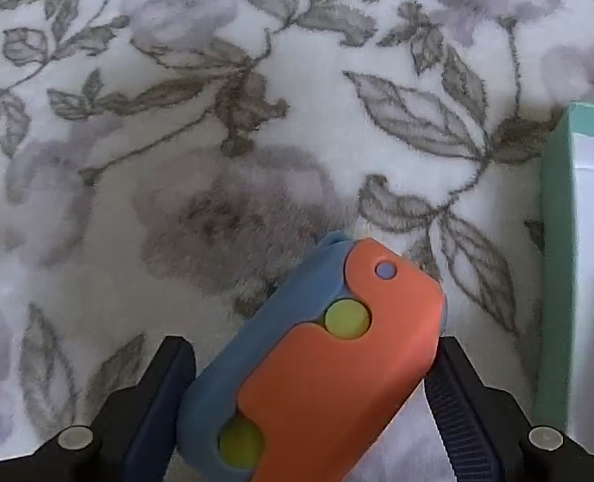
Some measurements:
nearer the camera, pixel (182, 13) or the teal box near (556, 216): The teal box near (556, 216).
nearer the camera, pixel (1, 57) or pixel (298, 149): Pixel (298, 149).
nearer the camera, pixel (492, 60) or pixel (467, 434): Pixel (467, 434).
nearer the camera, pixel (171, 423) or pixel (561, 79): Pixel (171, 423).
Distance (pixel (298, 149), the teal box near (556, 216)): 3.7 inches.
